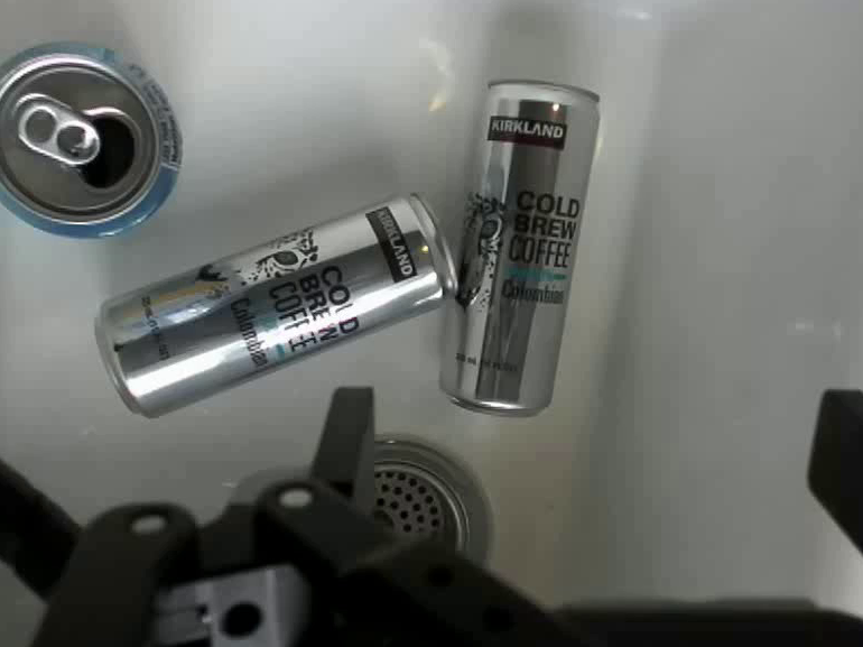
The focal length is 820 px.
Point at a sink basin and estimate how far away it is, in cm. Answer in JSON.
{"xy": [721, 315], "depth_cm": 36.7}
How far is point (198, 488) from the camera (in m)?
0.410
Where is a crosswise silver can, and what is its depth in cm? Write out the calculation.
Pixel: (277, 303)
Edges: (106, 368), (443, 242)
Apparent span = √((443 − 106)² + (368 − 242)²) = 360 px
Actual span ≈ 15.8 cm
Depth = focal length × actual span / apparent span = 820 × 15.8 / 360 = 36.0 cm
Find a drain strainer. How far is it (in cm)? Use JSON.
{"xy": [428, 499], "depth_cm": 42.8}
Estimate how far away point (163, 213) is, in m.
0.390
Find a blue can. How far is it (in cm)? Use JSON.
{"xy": [76, 142], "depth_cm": 28.1}
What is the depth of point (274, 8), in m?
0.391
